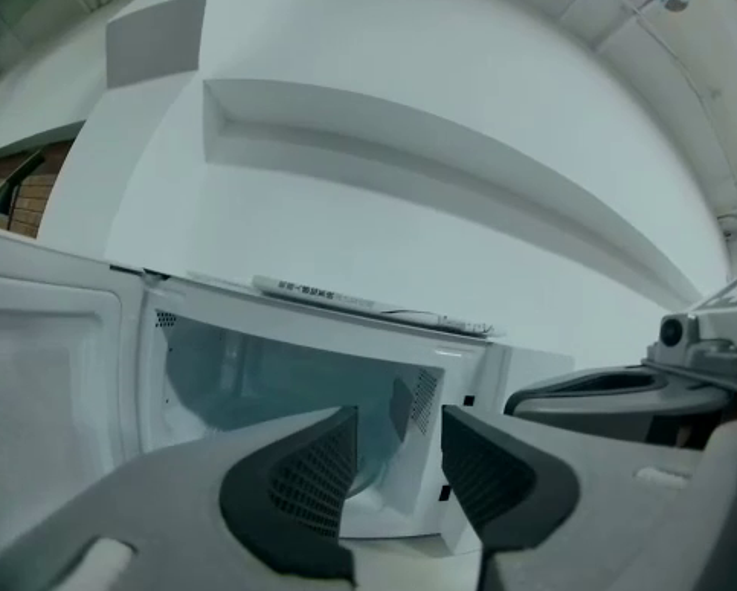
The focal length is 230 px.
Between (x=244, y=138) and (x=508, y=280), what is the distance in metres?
0.876

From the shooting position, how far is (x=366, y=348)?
201 mm

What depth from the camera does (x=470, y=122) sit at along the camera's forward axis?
17.35 inches

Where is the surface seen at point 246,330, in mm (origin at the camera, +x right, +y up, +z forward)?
(-107, -30, 194)

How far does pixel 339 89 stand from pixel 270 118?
25.5 cm

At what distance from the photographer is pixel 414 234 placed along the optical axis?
578mm

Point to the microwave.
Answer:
[380,365]

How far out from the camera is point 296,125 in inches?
22.80

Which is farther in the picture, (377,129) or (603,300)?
(603,300)

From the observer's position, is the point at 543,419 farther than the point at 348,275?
No

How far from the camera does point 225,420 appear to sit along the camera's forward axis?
32.2cm

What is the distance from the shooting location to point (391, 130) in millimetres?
525

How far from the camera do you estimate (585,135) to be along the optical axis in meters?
0.493

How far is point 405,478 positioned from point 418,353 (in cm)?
15.5

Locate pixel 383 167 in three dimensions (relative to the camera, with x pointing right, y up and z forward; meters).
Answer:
(0.033, 0.354, 0.588)

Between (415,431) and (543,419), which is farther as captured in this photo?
(415,431)

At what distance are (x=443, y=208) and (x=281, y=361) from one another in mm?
550

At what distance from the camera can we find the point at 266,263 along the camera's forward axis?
0.550 metres
